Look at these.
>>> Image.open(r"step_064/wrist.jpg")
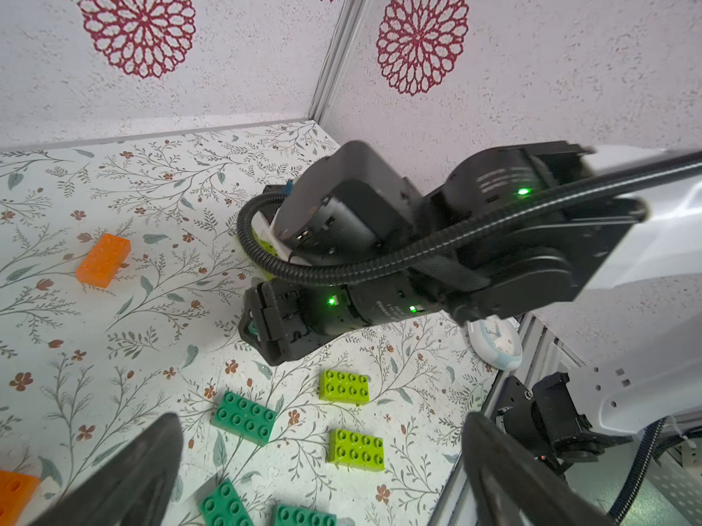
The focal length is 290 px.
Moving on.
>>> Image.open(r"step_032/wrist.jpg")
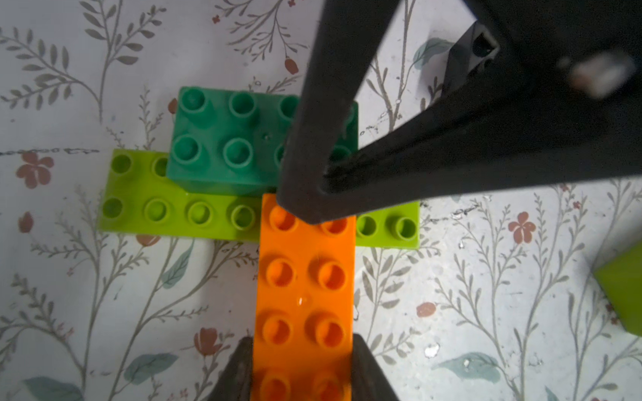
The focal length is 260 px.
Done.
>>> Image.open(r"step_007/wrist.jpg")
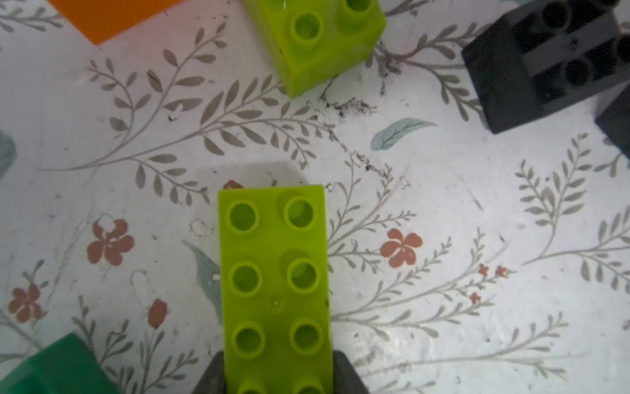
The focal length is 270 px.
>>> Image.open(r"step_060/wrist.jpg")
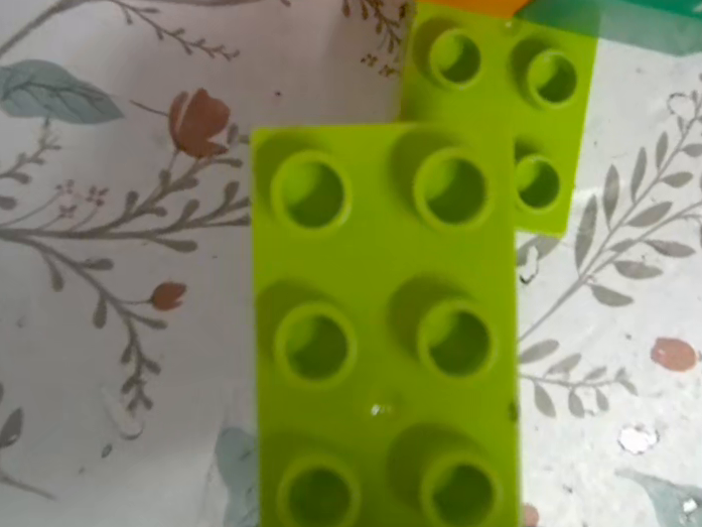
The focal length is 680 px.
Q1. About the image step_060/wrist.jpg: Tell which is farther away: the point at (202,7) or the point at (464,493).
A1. The point at (202,7).

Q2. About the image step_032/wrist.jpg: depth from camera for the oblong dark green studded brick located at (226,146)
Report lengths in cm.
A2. ~8.4cm.

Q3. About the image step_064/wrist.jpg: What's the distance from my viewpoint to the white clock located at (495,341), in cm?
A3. ~55.0cm.

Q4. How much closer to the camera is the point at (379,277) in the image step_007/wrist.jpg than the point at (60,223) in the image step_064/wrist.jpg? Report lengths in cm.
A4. 26.1cm.

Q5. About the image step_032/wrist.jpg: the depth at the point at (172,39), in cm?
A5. ~11.8cm.

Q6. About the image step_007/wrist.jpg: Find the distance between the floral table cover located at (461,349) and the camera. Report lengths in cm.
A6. ~10.1cm.

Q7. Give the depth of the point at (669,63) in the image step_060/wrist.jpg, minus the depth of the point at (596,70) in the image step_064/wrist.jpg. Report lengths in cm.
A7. -39.4cm.

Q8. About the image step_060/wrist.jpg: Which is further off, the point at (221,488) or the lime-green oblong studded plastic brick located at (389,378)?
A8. The point at (221,488).

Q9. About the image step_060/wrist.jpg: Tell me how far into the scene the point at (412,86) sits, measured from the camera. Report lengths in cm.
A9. ~10.9cm.

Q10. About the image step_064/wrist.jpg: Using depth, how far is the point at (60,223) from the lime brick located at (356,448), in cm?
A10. ~46.7cm.

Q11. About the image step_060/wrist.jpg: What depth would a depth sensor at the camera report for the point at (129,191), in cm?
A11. ~12.5cm.

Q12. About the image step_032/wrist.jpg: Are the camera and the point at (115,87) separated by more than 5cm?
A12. Yes.

